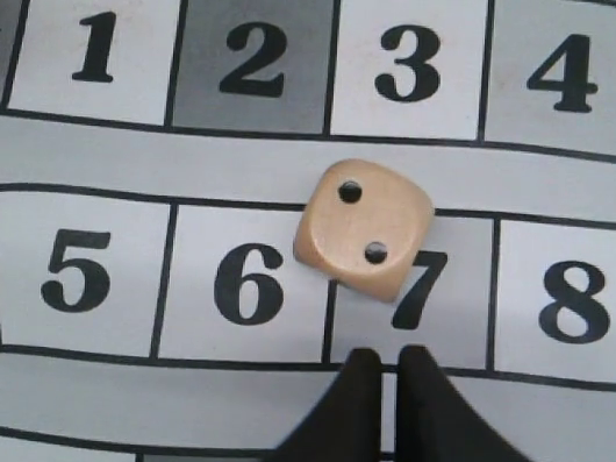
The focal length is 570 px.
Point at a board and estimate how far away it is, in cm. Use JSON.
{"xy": [289, 146], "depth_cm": 16.7}
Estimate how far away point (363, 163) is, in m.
0.139
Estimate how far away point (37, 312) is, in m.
0.159
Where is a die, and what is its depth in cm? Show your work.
Location: (362, 239)
Edge pixels: (339, 282), (389, 169)
Apparent size = sqrt((389 - 339)**2 + (282 - 169)**2) = 124 px
Physical size ~ 3.0 cm
Depth = focal length * physical size / apparent size = 570 * 3.0 / 124 = 13.8 cm
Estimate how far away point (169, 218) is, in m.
0.163
